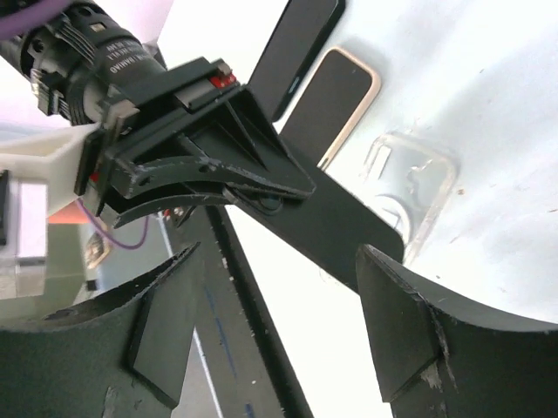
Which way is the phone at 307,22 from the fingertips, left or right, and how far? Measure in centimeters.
Right: 2.7 centimeters.
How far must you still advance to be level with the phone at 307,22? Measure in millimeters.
298 millimeters.
